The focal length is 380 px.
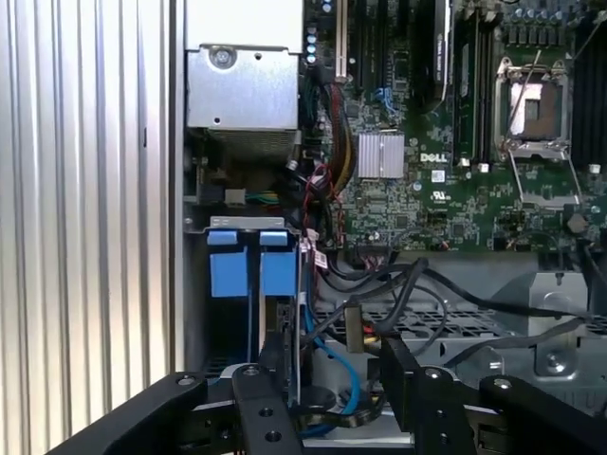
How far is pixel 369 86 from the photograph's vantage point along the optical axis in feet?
1.179

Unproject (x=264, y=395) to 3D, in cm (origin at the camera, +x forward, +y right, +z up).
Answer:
(9.9, -1.0, -4.3)

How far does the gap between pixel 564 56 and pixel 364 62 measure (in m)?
0.204

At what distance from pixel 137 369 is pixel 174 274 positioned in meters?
0.217

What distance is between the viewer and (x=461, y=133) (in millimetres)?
357

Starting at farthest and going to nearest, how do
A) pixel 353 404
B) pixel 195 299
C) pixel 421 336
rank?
1. pixel 421 336
2. pixel 195 299
3. pixel 353 404

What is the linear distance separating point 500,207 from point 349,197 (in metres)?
0.156

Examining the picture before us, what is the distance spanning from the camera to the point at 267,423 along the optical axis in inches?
3.40

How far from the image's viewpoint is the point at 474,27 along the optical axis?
35.0 cm

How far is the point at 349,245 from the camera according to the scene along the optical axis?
1.201 ft

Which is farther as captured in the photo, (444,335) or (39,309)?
(39,309)

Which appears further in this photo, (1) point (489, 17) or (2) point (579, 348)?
(1) point (489, 17)

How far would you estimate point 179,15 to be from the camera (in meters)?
0.203

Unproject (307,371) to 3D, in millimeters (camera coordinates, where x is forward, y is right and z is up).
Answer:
(287, 4, -106)

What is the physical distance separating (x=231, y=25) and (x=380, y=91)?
0.603ft

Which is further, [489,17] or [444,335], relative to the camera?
[489,17]

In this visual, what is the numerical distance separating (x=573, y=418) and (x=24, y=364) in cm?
43.9

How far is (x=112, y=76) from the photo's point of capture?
0.359 metres

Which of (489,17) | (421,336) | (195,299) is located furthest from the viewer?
(489,17)

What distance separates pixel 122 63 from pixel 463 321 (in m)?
0.403

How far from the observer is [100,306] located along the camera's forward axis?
36.5cm

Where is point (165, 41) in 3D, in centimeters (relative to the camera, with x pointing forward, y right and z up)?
(36.4, -13.4, 18.7)

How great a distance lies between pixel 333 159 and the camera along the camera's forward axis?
11.73 inches
